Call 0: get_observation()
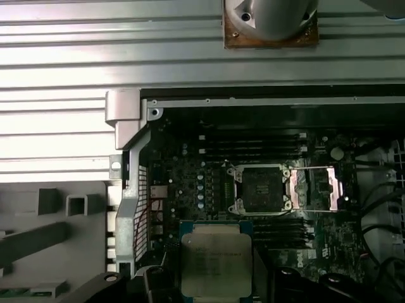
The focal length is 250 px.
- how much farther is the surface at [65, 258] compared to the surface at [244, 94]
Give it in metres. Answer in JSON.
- {"answer_m": 0.143}
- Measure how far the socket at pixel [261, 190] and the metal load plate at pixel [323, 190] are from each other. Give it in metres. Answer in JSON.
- {"answer_m": 0.093}
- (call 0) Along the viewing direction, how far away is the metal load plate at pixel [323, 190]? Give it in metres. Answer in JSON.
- {"answer_m": 0.371}
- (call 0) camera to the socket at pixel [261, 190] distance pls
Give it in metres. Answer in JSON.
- {"answer_m": 0.370}
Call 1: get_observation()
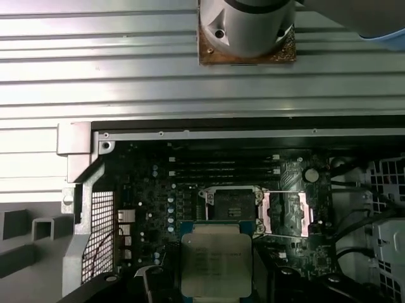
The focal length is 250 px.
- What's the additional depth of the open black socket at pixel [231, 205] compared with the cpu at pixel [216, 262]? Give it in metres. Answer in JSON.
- {"answer_m": 0.212}
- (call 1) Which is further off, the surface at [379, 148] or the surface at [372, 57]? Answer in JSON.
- {"answer": "surface at [372, 57]"}
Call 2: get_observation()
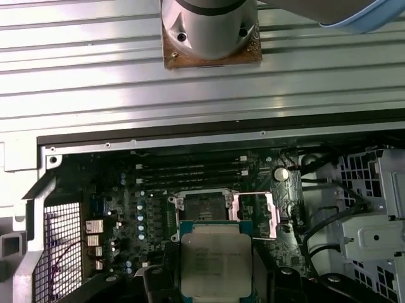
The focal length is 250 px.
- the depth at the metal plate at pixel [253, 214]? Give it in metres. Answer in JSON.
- {"answer_m": 0.360}
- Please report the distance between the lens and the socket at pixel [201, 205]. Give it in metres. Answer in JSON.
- {"answer_m": 0.360}
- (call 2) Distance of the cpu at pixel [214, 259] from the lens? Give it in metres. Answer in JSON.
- {"answer_m": 0.150}
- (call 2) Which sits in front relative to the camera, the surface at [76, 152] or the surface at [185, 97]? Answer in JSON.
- {"answer": "surface at [76, 152]"}
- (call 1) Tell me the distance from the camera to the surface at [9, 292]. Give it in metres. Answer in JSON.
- {"answer_m": 0.366}
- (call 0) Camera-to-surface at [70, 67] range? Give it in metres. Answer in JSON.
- {"answer_m": 0.421}
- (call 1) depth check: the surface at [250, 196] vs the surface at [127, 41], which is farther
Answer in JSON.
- {"answer": "surface at [127, 41]"}
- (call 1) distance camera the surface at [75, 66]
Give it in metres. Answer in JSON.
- {"answer_m": 0.415}
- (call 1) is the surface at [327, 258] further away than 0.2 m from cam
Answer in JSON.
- {"answer": true}
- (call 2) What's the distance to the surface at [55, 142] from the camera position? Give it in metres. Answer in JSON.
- {"answer_m": 0.222}
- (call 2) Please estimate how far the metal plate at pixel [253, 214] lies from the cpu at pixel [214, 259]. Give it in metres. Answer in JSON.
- {"answer_m": 0.222}
